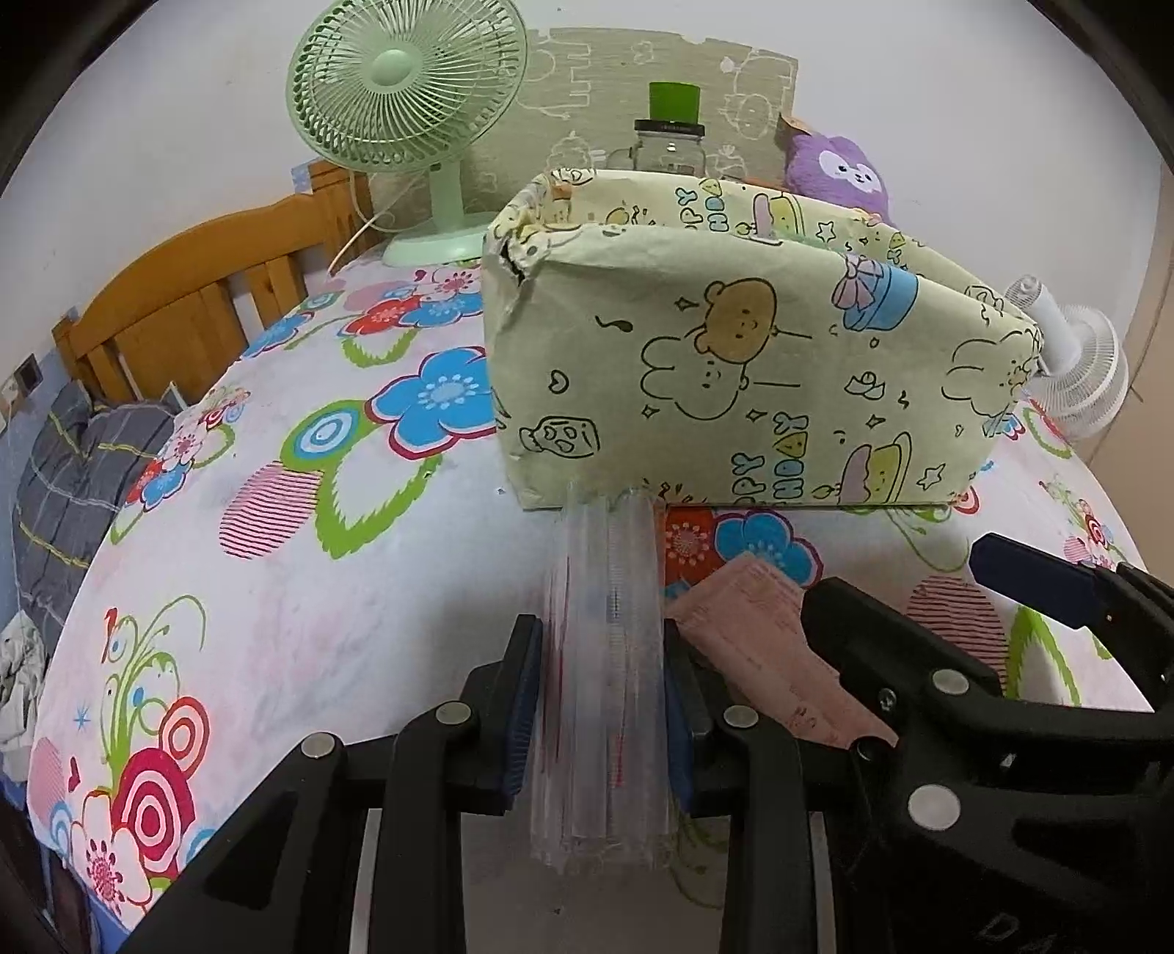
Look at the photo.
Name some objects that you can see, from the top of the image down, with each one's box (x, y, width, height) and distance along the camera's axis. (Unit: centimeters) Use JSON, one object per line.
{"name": "glass jar", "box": [608, 120, 98, 58], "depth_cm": 32.7}
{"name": "purple plush toy", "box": [785, 125, 107, 100], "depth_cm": 35.2}
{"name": "yellow cartoon storage box", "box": [483, 170, 557, 337], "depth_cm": 10.2}
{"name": "pink packet", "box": [666, 553, 230, 195], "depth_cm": 12.1}

